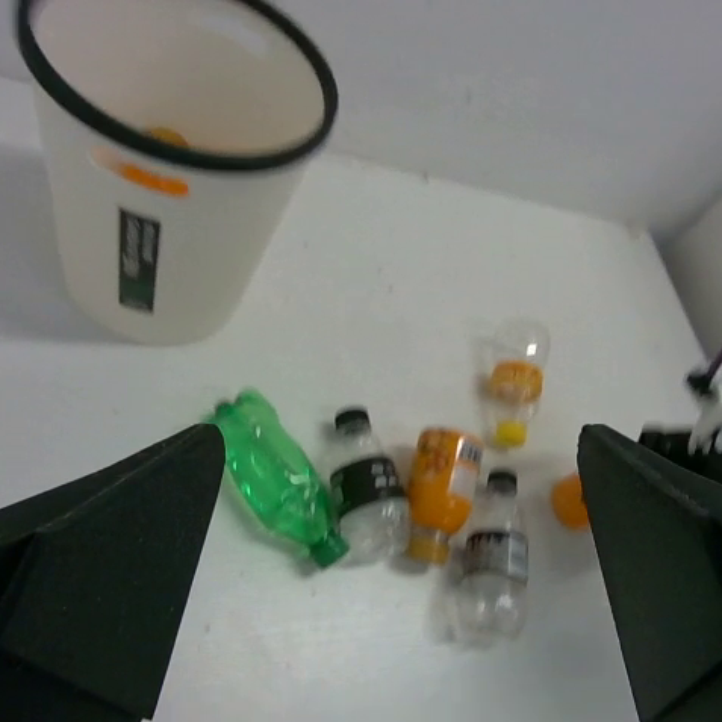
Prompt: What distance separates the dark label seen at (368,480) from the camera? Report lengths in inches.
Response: 19.5 in

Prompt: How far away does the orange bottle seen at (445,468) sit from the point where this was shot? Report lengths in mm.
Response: 526 mm

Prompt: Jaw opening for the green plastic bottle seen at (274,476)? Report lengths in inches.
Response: 2.2 in

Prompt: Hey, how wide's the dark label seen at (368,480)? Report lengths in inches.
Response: 1.4 in

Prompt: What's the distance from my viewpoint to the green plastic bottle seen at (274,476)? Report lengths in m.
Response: 0.476 m

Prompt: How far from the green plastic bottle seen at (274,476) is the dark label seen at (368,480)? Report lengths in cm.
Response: 7.7 cm

